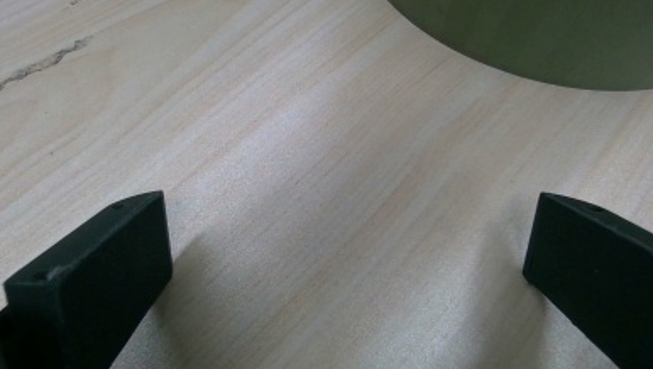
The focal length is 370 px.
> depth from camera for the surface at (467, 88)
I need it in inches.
about 5.0 in
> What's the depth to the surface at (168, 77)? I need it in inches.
about 4.9 in
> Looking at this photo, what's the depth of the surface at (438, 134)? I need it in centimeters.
about 11.8 cm
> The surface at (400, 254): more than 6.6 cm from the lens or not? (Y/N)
Y
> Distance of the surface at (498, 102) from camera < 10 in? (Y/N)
Y
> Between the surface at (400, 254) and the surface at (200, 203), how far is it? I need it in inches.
about 2.3 in
